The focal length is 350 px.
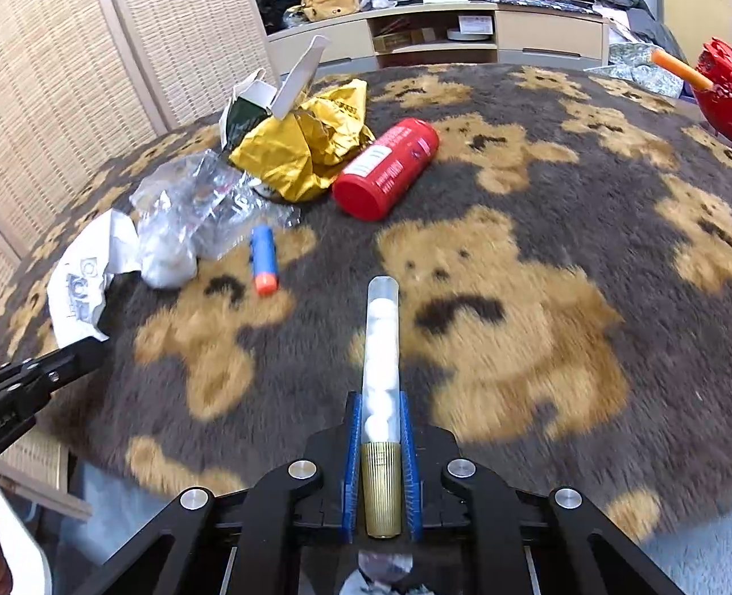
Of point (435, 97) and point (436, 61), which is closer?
point (435, 97)

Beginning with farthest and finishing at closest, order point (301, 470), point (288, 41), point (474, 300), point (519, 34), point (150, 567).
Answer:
point (288, 41)
point (519, 34)
point (474, 300)
point (301, 470)
point (150, 567)

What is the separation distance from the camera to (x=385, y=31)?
3.858ft

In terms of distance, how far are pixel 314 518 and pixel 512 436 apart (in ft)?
0.244

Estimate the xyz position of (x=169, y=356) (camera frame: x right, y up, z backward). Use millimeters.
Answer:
(-105, -30, -163)

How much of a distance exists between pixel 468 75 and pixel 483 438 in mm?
427

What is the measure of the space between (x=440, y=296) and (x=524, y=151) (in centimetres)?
15.0

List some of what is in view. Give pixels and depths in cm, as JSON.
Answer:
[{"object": "blue foam dart", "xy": [264, 259], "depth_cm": 18.0}, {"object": "yellow wrapper", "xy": [304, 144], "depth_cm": 19.0}, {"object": "red can", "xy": [385, 168], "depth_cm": 18.8}, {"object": "gold-capped tube", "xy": [379, 364], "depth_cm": 12.1}]

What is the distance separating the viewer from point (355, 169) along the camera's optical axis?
0.608 ft

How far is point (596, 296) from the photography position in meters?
0.132

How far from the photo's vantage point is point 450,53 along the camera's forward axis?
1213mm

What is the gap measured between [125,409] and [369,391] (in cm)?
13.6

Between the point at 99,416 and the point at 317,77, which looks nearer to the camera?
the point at 99,416

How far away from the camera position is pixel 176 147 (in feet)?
1.409

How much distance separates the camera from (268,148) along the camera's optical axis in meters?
0.178

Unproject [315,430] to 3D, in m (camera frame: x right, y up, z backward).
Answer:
(-0.019, -0.049, -0.124)

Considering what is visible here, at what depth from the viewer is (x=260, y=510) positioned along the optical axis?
2.44 inches

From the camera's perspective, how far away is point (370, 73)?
0.441 metres
